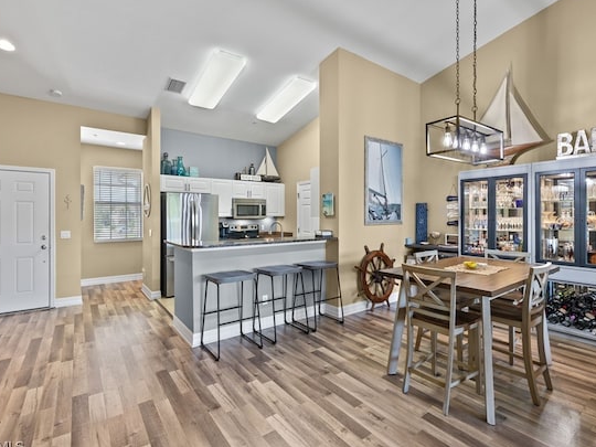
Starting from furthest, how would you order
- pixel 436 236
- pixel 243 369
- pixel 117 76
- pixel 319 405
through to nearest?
pixel 436 236, pixel 117 76, pixel 243 369, pixel 319 405

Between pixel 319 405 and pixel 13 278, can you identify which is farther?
pixel 13 278

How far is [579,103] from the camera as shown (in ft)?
12.1

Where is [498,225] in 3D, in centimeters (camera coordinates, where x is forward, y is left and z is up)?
(414, -264, -3)

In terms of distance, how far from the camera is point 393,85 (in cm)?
498

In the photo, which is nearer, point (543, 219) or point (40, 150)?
point (543, 219)

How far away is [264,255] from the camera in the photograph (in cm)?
393

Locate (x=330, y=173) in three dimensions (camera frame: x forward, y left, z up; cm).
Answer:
(442, -46, 69)

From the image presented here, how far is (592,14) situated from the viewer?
3589 mm

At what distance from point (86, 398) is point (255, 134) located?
5.44m

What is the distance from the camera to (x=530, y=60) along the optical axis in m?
4.11

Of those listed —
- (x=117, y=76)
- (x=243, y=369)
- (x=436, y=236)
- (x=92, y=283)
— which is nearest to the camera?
(x=243, y=369)

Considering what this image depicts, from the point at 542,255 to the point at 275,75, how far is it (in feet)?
13.9

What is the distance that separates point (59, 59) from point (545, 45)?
598 cm

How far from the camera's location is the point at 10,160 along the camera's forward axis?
14.9 ft

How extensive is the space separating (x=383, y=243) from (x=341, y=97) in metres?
2.20

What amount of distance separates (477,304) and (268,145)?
568 cm

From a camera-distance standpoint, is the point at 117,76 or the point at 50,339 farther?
the point at 117,76

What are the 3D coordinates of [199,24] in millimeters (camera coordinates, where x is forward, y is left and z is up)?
(3536, 1088, 2198)

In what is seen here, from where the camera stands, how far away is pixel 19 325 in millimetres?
4105

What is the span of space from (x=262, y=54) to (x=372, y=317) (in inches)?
149

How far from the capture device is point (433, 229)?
5259 millimetres

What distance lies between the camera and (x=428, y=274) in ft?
7.56
